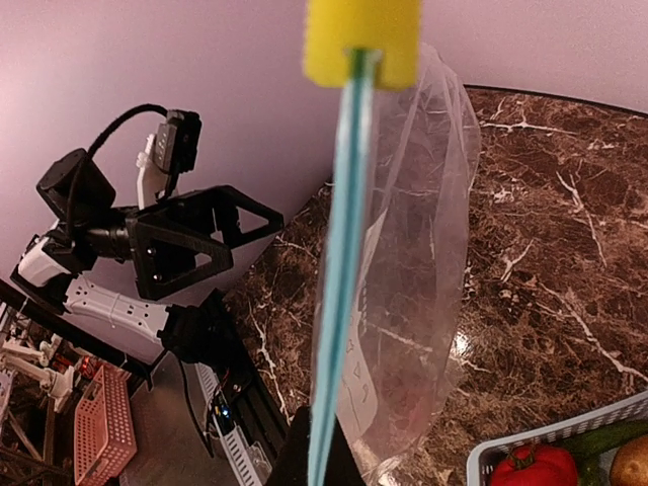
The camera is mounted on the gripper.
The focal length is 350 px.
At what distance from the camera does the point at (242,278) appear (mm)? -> 753 mm
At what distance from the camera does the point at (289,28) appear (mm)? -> 654 mm
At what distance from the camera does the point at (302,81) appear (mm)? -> 712 mm
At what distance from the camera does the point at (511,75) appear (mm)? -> 548 mm
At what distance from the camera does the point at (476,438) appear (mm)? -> 301 mm
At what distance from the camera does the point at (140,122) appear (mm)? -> 582 mm
